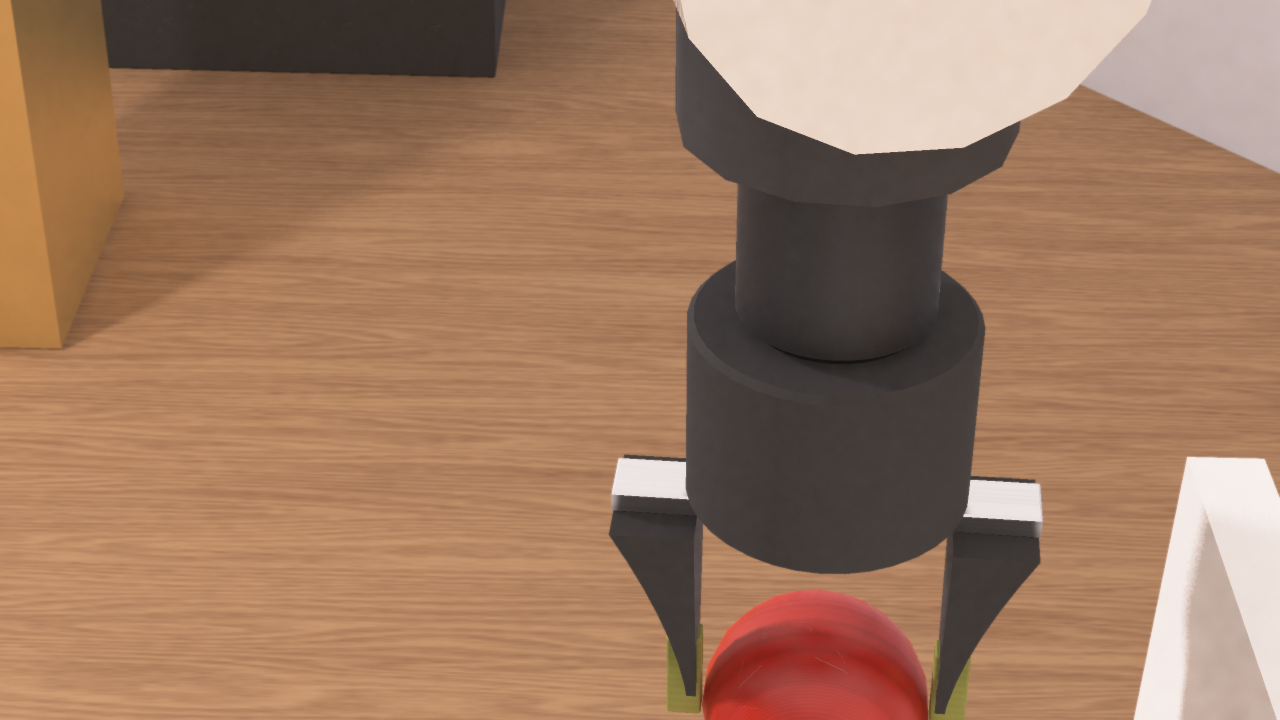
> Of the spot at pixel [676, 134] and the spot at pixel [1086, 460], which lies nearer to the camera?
spot at pixel [1086, 460]
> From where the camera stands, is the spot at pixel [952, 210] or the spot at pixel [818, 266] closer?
spot at pixel [818, 266]
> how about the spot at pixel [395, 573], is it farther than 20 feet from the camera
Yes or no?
no
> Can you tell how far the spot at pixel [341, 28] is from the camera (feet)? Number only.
10.9
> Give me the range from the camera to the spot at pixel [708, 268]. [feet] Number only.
9.6
